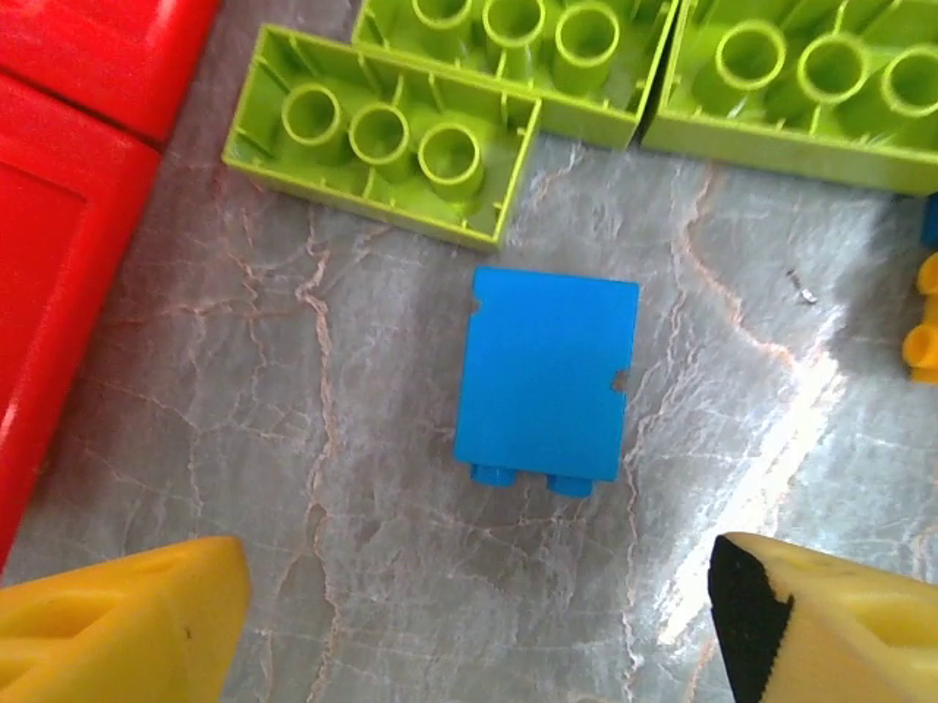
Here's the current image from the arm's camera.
Horizontally, the blue brick is offset from the gripper to the right.
Moving straight along its axis, the tool tip reaches the level of the blue brick after 3 centimeters.
